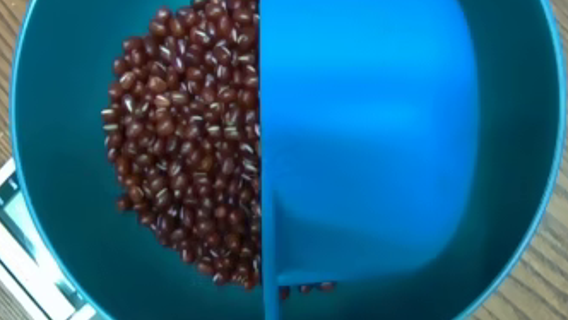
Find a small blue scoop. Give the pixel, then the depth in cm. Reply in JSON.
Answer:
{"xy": [370, 118], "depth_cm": 18.1}

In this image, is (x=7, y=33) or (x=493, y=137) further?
(x=7, y=33)

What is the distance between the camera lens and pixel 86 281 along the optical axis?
0.172 metres

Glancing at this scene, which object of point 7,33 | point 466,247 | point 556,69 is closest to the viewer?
point 556,69

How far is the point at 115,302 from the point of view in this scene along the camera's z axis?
17.5 cm

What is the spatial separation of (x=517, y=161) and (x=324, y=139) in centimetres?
6.2

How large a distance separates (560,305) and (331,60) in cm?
17.1

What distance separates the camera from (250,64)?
21.7 cm

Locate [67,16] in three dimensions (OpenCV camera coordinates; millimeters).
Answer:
(-72, -48, 190)

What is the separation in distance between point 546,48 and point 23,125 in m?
0.161

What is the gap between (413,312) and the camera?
18.1cm

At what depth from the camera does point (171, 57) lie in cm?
21.8

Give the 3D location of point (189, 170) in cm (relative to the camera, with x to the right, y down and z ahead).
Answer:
(-3.6, 0.4, 21.5)

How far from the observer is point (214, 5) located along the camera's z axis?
224 millimetres

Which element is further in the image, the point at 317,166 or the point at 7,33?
the point at 7,33

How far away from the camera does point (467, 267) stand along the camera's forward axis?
0.576ft

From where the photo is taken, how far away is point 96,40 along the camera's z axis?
206 mm

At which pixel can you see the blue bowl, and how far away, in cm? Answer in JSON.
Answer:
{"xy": [503, 260], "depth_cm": 16.0}
